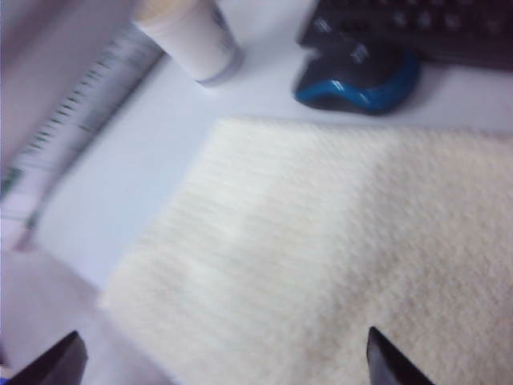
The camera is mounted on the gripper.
Sideways and up-down adjustment to point the claw at the mouse near column 361, row 77?
Right 7.3cm / up 1.7cm.
